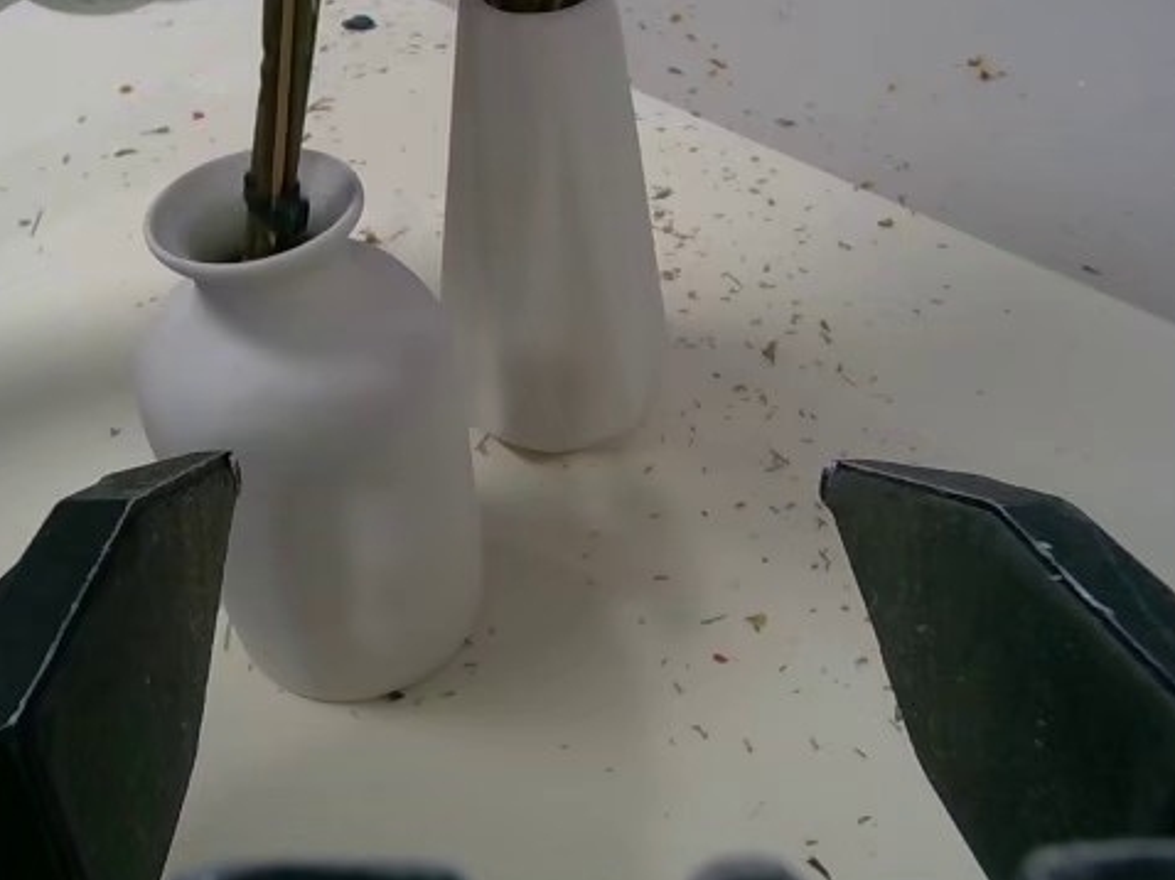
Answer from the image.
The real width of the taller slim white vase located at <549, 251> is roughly 5.9 centimetres.
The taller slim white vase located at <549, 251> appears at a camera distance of 27.6 centimetres.
